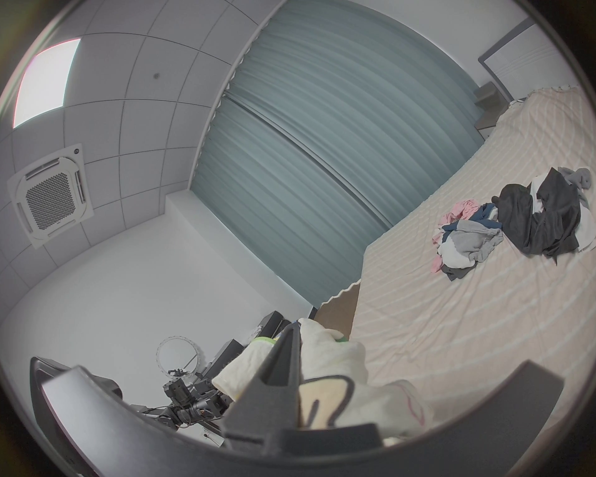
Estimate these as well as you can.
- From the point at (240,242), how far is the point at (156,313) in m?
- around 1.49 metres
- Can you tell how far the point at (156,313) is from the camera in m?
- around 1.41 metres
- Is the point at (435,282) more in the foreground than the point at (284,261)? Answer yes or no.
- yes
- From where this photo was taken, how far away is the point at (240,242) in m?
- around 2.38 metres
